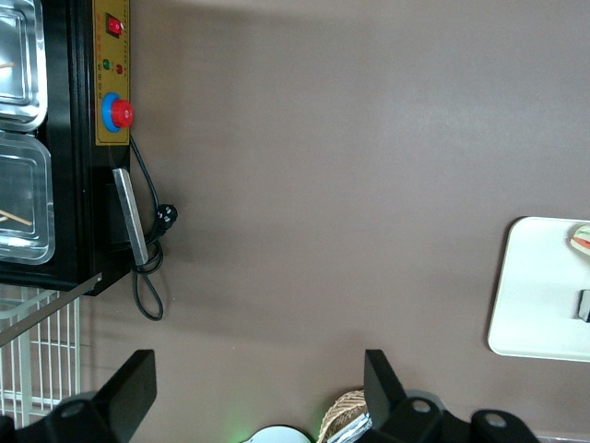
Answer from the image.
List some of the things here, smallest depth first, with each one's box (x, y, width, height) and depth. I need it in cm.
black machine: [0, 351, 538, 92], 10.3 cm
black machine: [0, 0, 133, 294], 46.4 cm
clear plastic tray: [0, 133, 54, 132], 49.0 cm
white tray: [489, 217, 101, 145], 60.5 cm
wicker basket: [317, 390, 50, 53], 63.4 cm
white wire rack: [0, 285, 80, 143], 69.4 cm

